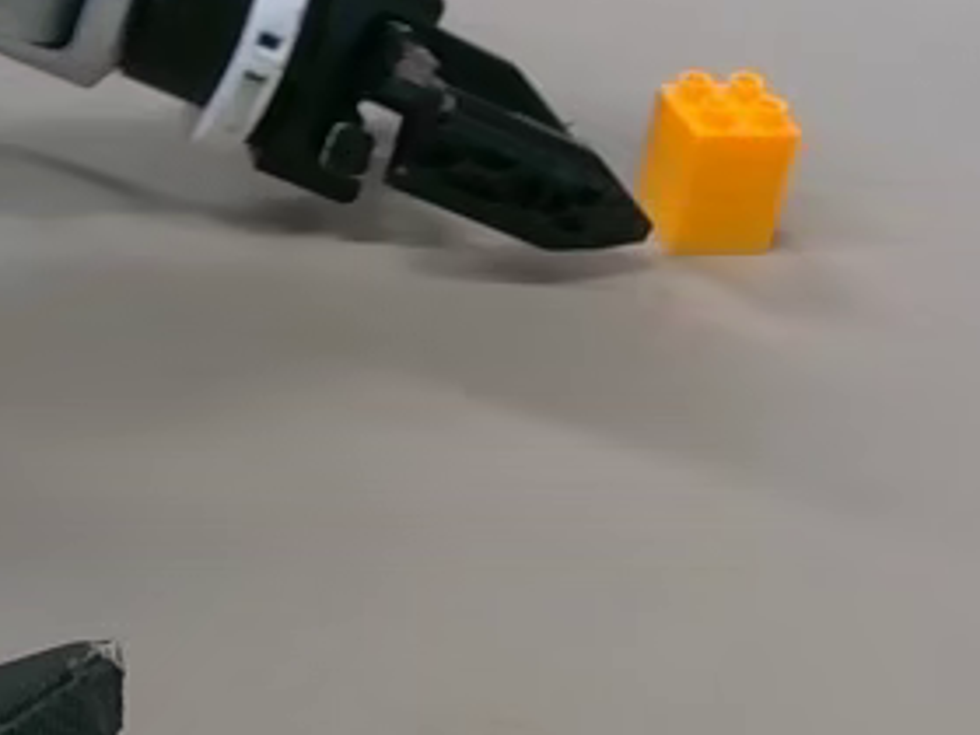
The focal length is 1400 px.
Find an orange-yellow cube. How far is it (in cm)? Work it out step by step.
Location: (719, 148)
Edges: (694, 253), (739, 73)
Span in the image = sqrt((739 - 694)**2 + (253 - 73)**2) = 186 px
Real span ~ 4.9 cm
Distance = focal length * real span / span in the image = 1400 * 4.9 / 186 = 36.9 cm
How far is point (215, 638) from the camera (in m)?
0.251
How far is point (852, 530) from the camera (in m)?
0.296
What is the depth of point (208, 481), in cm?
28.3
